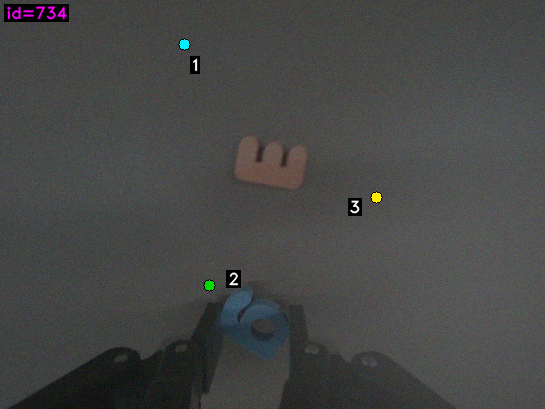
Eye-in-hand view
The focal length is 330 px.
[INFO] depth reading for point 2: 16.7 centimeters.
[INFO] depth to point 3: 16.3 centimeters.
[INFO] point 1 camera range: 15.7 centimeters.
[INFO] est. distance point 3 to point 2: 9.5 centimeters.
